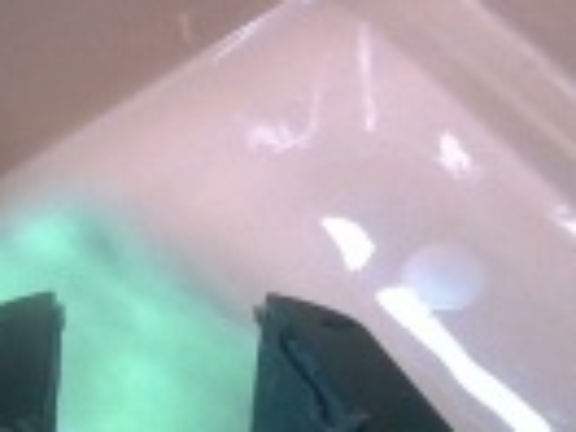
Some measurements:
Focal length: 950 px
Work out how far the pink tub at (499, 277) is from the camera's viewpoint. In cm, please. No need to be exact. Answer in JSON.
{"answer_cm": 21}
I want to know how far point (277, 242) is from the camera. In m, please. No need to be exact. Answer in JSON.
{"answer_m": 0.22}
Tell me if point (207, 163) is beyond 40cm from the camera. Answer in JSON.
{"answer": false}
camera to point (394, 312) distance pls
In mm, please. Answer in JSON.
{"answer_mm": 205}
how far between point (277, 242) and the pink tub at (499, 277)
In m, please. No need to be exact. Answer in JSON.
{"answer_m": 0.05}
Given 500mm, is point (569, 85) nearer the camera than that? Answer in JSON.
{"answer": true}
